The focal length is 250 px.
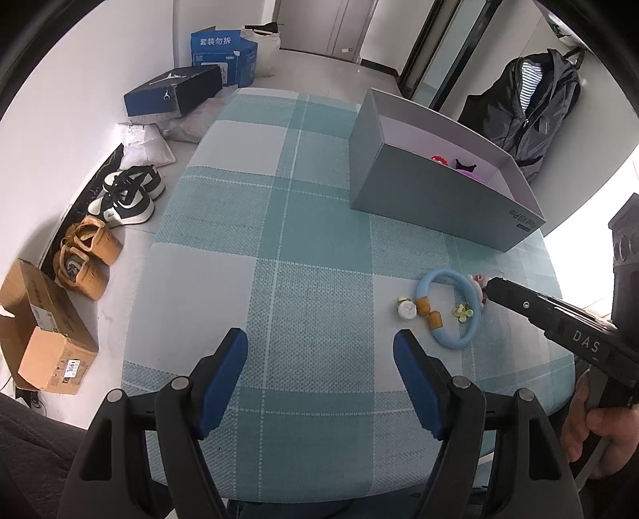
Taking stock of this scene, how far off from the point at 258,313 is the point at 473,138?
258 mm

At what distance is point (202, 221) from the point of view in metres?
0.15

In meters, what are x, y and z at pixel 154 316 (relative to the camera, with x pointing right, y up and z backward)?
(-0.093, -0.025, -0.115)

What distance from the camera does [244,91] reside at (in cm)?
23.3

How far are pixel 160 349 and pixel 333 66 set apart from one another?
7.147 ft

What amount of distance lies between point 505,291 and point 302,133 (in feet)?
0.73

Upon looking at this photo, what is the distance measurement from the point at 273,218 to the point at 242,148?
0.268 ft

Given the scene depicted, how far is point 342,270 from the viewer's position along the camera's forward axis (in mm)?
156

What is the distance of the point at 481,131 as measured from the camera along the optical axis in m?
0.39

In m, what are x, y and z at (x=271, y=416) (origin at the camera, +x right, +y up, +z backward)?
(-0.025, -0.074, -0.110)

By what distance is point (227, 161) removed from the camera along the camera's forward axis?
0.17 m

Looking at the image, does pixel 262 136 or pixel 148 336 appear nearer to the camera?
pixel 148 336

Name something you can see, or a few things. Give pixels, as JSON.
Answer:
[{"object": "black jacket", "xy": [531, 108]}, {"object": "light blue bracelet", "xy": [449, 310]}]

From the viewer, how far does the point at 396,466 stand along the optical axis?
0.11 metres

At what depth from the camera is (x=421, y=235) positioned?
18.5 cm

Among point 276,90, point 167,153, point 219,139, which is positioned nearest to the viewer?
point 219,139

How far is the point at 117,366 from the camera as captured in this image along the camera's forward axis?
41.1cm

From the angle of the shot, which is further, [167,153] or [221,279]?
[167,153]
